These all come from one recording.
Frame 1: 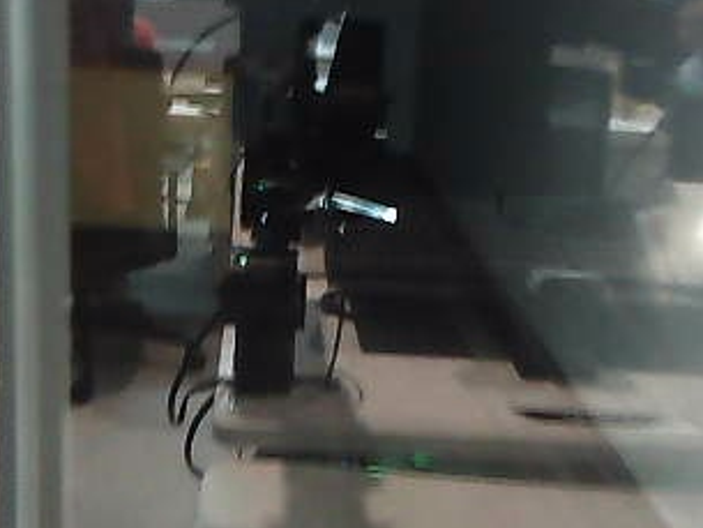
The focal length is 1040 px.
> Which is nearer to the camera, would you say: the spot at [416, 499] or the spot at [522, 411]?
spot at [416, 499]
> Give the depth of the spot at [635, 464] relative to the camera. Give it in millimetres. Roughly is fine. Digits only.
992
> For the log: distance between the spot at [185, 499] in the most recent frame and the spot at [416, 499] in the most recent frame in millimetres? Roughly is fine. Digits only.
197
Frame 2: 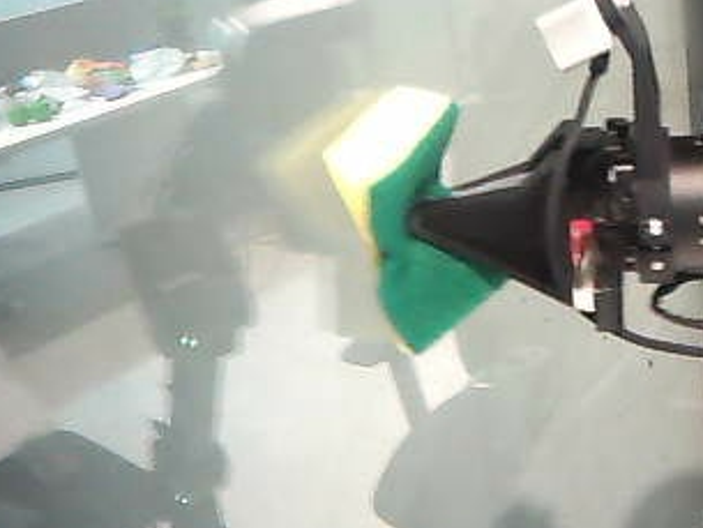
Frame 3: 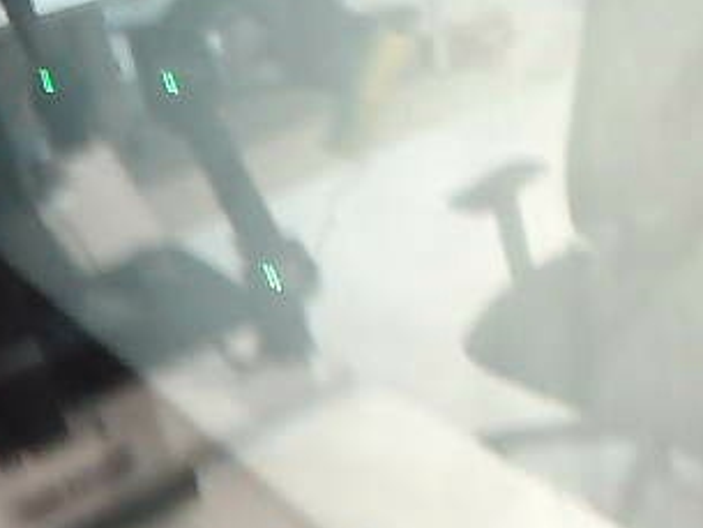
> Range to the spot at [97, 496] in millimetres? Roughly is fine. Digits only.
1066
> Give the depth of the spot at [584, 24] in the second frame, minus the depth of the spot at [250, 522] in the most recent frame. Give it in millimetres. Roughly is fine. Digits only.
-623
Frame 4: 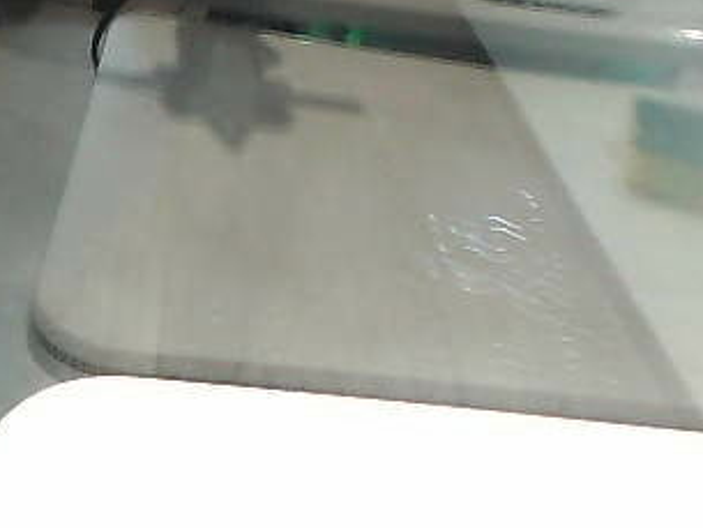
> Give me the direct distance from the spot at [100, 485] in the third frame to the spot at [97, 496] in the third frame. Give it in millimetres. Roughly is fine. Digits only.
17
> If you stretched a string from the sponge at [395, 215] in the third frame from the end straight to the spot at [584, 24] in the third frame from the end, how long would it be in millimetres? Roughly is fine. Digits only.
118
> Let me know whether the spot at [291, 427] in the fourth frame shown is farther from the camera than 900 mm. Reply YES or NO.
NO
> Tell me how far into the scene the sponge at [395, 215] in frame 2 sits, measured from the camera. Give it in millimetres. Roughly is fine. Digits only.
476
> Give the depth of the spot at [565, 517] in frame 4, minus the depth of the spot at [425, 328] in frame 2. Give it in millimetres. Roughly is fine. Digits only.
-81
